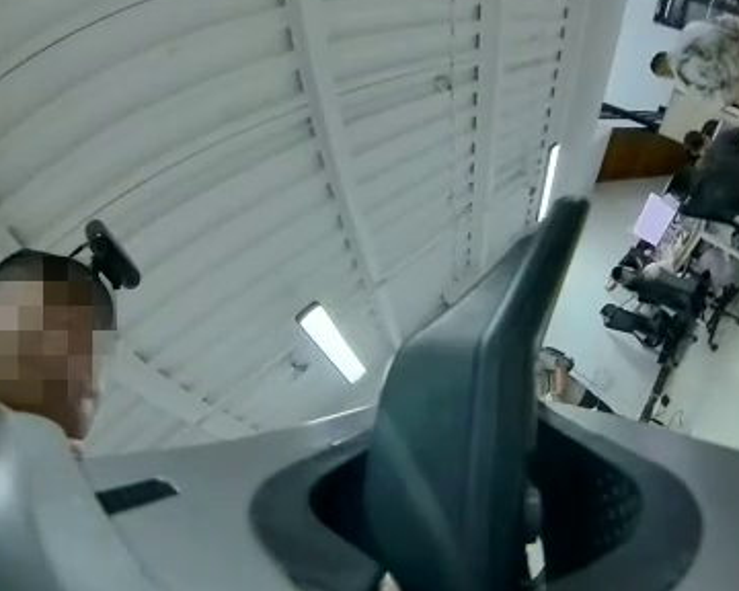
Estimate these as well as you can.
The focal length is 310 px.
Q1. Given 1 m, is the spot at pixel (616, 282) nearer the camera than that? Return a boolean.
A1. False

Q2. Distance from camera to the spot at pixel (255, 66): does it exceed 3.5 m? Return a boolean.
A2. False

Q3. Need the closer of the spot at pixel (368, 388) and the spot at pixel (319, 251) to the camera.
A3. The spot at pixel (319, 251)

Q4. For this image, determine the depth of the spot at pixel (657, 33).
A4. ~3.73 m

Q5. As seen in the photo, which lies farther from the camera: the spot at pixel (214, 187) or the spot at pixel (333, 384)?
A5. The spot at pixel (333, 384)

Q6. Based on this photo, what's the distance between the spot at pixel (255, 66) and the spot at pixel (333, 384)?
A6. ~3.21 m

